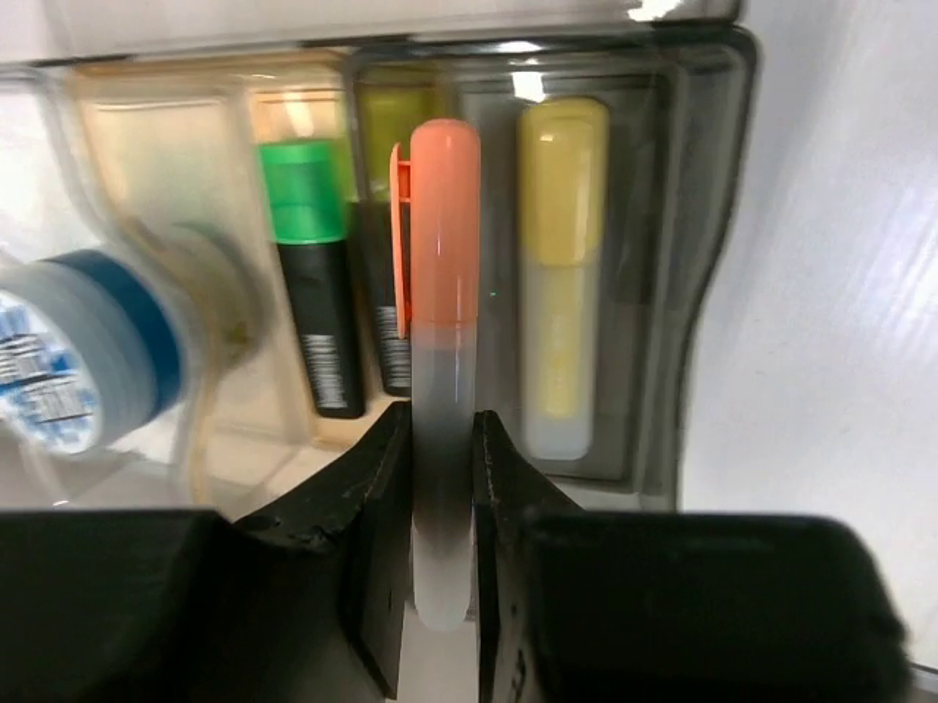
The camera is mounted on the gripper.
The physical width of the green-capped highlighter at (301, 175) comes out to 24 millimetres.
The depth of the green-capped highlighter at (301, 175) is 187 millimetres.
The actual length of the green-capped highlighter at (301, 175) is close to 104 millimetres.
